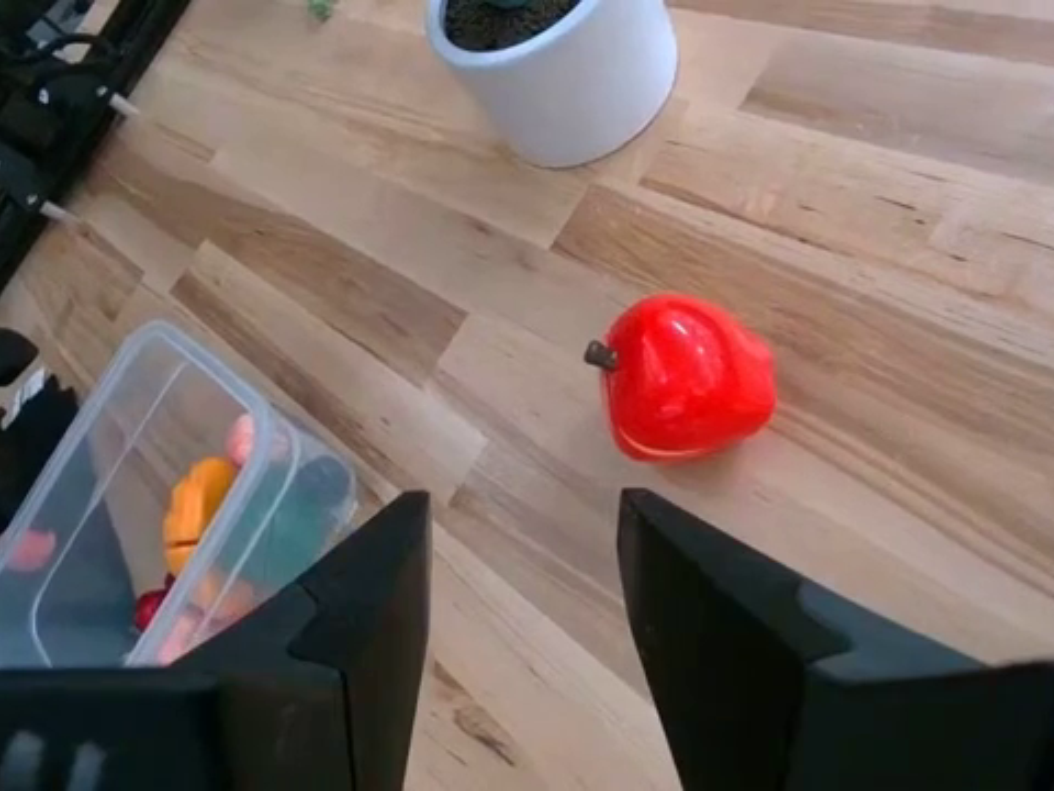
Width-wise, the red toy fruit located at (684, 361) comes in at 6 cm.
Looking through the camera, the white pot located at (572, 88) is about 30 cm away.
